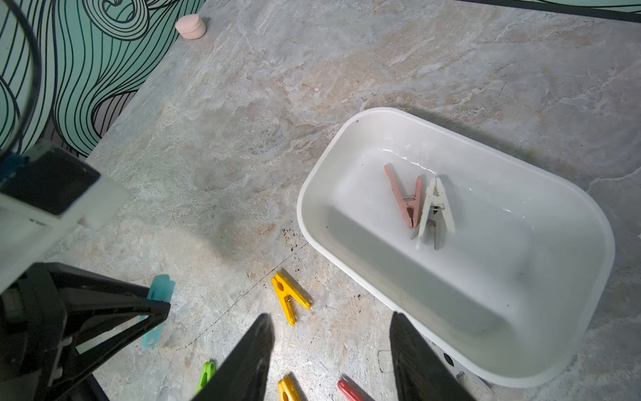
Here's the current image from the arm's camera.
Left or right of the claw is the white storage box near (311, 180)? left
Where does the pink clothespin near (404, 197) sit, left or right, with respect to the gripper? right
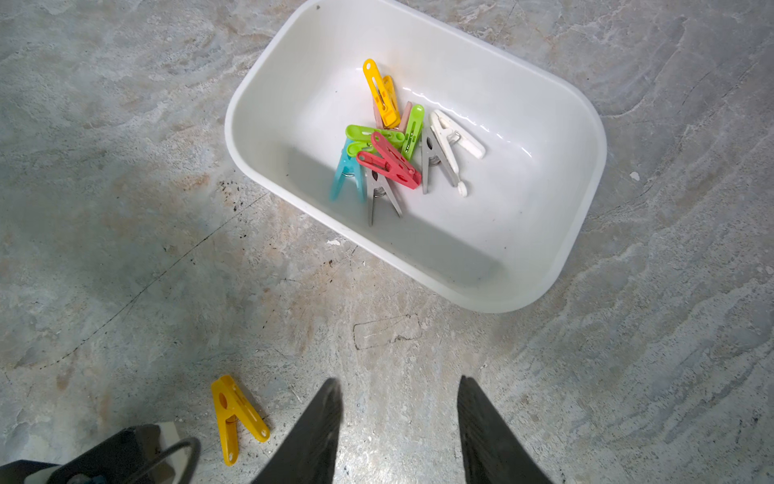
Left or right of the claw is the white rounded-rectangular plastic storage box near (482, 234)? right
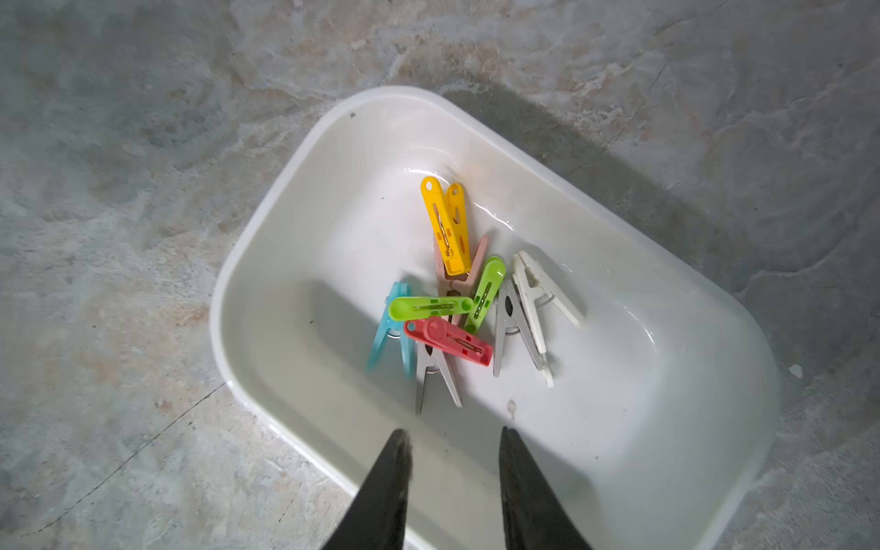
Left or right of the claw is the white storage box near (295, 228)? left
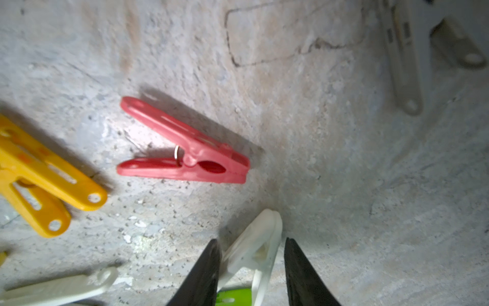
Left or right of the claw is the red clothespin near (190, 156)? left
